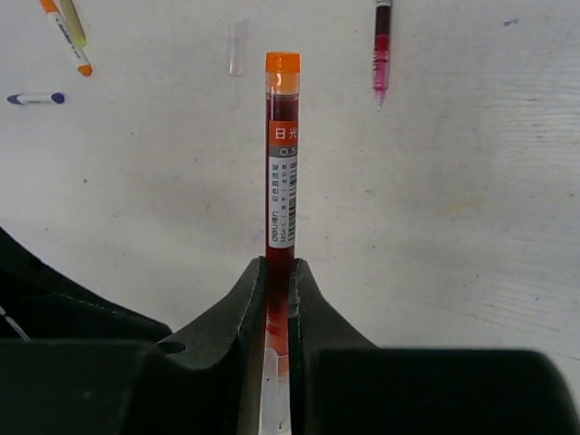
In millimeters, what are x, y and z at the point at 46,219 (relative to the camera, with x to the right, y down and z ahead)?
(-320, 3, 564)

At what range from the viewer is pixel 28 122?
1.842 ft

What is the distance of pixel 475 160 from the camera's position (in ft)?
0.84

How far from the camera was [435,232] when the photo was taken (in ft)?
0.90

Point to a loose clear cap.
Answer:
(238, 47)

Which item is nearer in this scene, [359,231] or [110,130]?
[359,231]

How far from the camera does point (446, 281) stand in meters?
0.27

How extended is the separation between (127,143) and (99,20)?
134 millimetres

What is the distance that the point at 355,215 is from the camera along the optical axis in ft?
1.00

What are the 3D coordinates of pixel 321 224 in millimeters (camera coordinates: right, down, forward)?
(24, 5, 323)

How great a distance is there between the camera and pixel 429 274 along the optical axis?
27.9cm

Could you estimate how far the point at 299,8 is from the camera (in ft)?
1.03

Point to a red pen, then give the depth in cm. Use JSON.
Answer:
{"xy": [281, 162], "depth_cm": 12.3}

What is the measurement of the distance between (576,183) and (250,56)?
9.74 inches

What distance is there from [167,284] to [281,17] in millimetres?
272

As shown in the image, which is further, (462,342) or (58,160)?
(58,160)

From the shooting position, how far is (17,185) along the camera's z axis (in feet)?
1.97

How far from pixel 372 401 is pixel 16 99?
0.67 m
